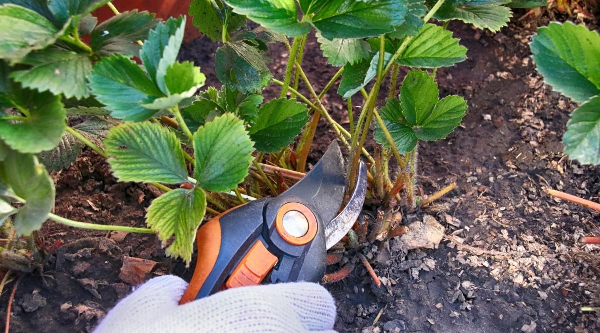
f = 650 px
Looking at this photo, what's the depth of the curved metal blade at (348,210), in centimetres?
43.6 cm

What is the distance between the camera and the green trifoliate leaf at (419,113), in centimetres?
42.4 cm

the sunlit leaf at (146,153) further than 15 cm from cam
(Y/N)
Y

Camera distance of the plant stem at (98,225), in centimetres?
37.3 cm

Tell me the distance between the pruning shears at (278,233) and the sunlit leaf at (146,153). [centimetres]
9.6 cm

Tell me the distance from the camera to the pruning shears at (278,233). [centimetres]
40.1 cm

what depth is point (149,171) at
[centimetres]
35.9 cm

